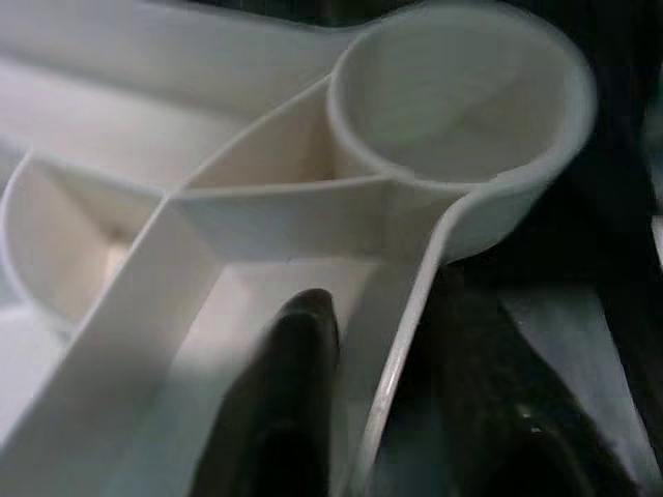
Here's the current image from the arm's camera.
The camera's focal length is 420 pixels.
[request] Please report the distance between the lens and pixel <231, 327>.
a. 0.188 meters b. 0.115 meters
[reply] b. 0.115 meters
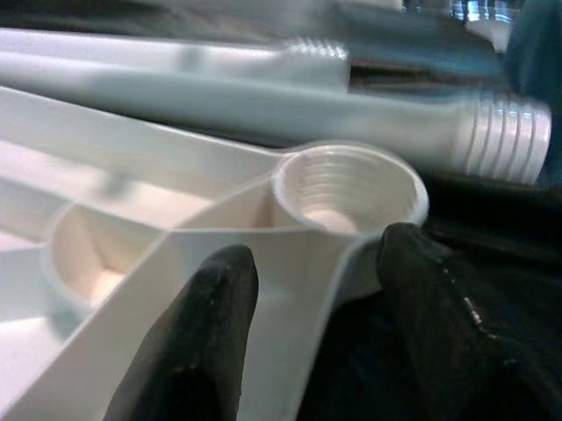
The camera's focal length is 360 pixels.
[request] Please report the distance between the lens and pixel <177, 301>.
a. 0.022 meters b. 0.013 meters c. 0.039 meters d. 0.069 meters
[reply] d. 0.069 meters
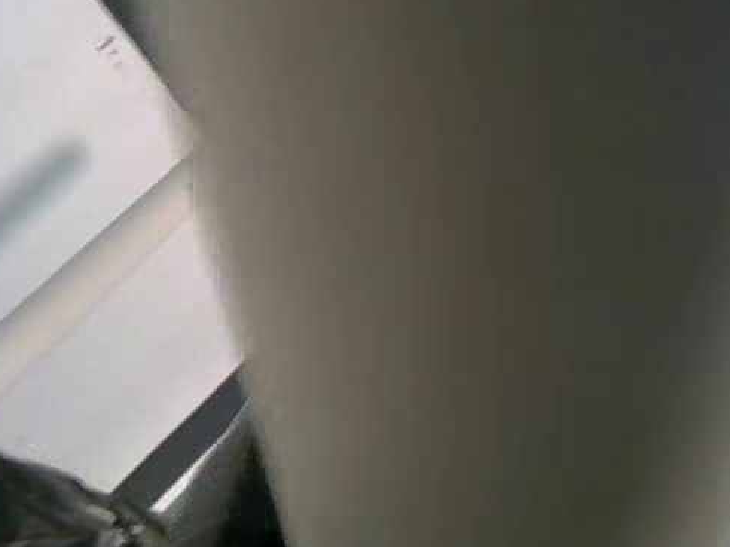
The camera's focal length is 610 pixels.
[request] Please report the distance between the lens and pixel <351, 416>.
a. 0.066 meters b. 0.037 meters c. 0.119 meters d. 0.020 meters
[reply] a. 0.066 meters
